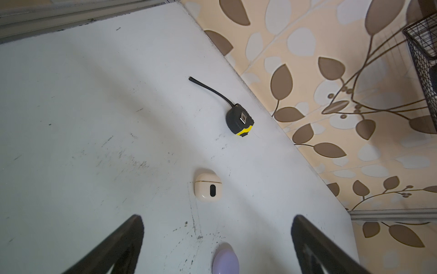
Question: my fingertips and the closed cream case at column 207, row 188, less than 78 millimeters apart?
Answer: no

